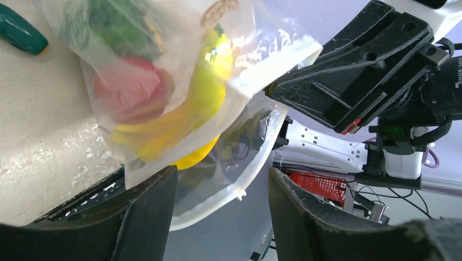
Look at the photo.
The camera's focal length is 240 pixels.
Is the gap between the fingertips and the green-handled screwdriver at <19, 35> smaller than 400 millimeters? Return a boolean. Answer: True
